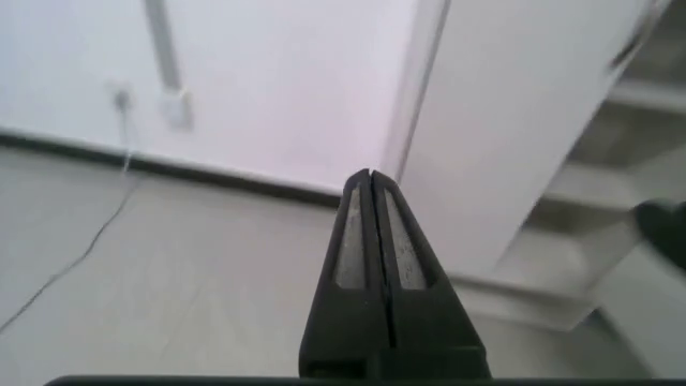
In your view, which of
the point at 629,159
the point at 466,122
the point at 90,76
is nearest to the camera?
the point at 466,122

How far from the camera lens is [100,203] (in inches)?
32.99

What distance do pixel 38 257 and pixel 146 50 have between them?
49.1cm

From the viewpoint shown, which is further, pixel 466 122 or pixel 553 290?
pixel 553 290

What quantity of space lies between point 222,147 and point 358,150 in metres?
0.324

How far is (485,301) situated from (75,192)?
1002mm

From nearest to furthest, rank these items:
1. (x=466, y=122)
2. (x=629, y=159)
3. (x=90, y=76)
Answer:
(x=466, y=122), (x=629, y=159), (x=90, y=76)

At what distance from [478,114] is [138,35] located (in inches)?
25.70

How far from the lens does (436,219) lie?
1.897 ft

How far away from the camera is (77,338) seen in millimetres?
629

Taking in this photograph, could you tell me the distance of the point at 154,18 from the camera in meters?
0.645

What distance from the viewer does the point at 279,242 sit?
80.8 cm

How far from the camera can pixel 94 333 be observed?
635 mm

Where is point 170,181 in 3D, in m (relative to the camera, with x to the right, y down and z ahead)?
(-0.436, -0.045, 0.899)

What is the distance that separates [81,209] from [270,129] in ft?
1.620

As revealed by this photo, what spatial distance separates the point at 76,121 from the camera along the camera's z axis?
2.745 ft

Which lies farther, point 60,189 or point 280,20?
point 60,189

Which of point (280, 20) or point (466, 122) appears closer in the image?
point (466, 122)

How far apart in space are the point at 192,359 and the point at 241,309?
0.121 m

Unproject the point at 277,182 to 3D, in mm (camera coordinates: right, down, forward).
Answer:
(-156, -41, 868)

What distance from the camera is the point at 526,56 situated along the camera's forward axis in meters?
0.393

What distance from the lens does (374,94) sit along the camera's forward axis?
2.277ft

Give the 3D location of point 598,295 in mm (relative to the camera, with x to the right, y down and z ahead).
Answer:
(471, 174, 624)
